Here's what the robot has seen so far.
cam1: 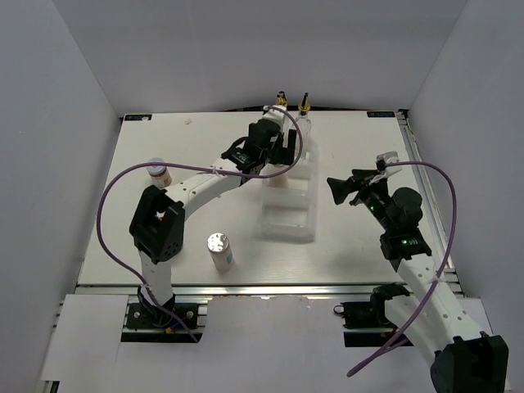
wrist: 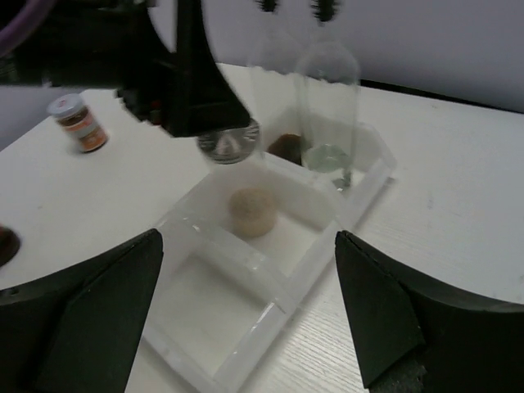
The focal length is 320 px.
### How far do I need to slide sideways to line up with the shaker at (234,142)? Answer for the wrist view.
Left 0.024 m

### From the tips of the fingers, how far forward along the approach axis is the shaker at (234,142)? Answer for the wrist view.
0.171 m

